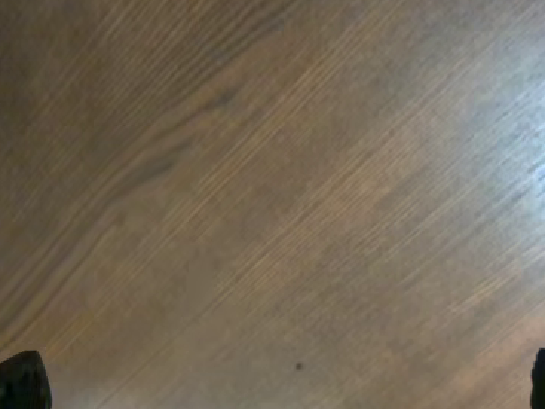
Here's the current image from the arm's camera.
- distance from the surface at <317, 15> to the surface at <370, 49> (centimetres)? No need to be exact. Tell me briefly.
- Around 3 centimeters, point to point.
- distance from the surface at <475, 112> to the surface at <135, 69> (centimetres)? No need to be exact. Tell me briefly.
- Around 18 centimeters, point to point.
- distance from the surface at <204, 106> to the surface at <297, 177> (centimetres)? No need to be exact. Tell me briefly.
- Around 6 centimeters, point to point.
- what depth is the surface at <475, 112> at
(Unit: centimetres) No need to be exact. Answer in a sentence.
- It's roughly 25 centimeters from the lens.
- Give me the depth of the surface at <297, 177>. (Unit: centimetres) No need to be exact. Answer in a sentence.
- Its depth is about 27 centimeters.
- How much greater is the camera distance to the surface at <422, 354> than to the surface at <135, 69> (centimetres)? No need to be exact. Answer in a sentence.
- Depth difference is 5 centimeters.
